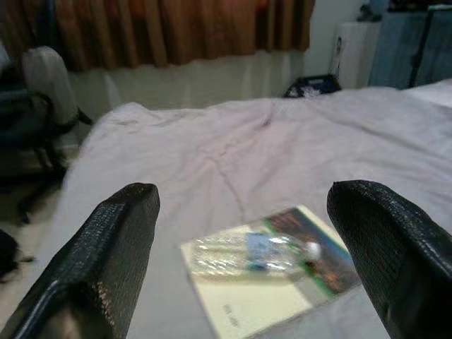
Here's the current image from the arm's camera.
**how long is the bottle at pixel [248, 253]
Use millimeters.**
218 mm

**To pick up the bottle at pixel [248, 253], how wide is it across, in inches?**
2.6 in

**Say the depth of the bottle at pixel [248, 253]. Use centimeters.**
48.7 cm

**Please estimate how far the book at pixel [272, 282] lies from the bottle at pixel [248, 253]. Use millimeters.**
62 mm

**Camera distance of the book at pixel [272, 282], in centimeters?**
45.6 cm

